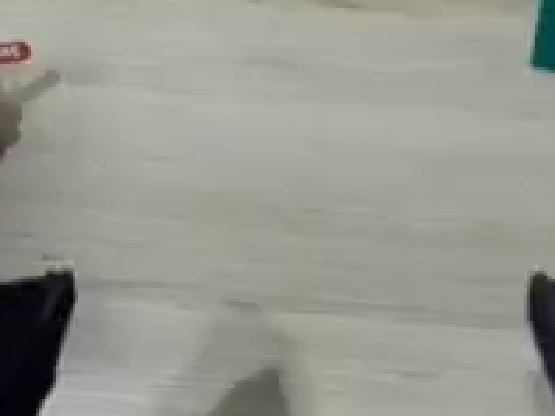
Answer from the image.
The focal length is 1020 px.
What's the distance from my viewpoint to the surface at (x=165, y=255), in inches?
Approximately 17 inches.
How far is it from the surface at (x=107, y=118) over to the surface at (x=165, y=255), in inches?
Approximately 3 inches.
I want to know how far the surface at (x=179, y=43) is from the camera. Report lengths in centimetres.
Approximately 45 centimetres.
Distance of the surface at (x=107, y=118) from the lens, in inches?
Approximately 17 inches.
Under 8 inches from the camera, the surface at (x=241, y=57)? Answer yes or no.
No.
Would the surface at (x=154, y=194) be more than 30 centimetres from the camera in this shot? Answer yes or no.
Yes.
